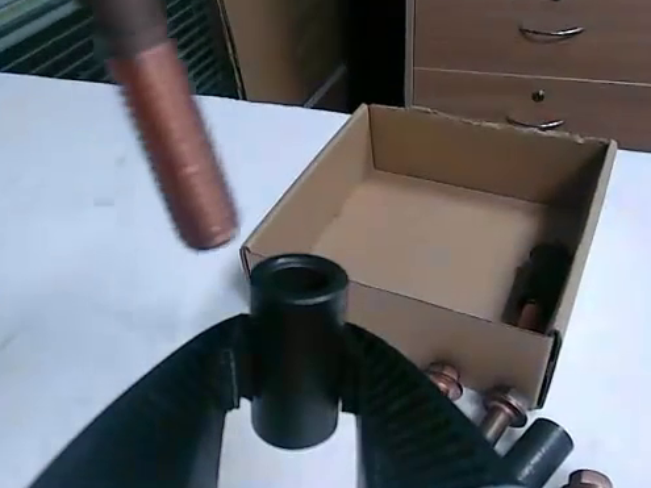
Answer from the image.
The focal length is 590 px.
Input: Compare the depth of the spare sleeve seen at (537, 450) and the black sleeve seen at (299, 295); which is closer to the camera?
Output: the black sleeve
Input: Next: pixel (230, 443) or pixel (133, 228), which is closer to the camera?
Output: pixel (230, 443)
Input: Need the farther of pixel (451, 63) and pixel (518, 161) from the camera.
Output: pixel (451, 63)
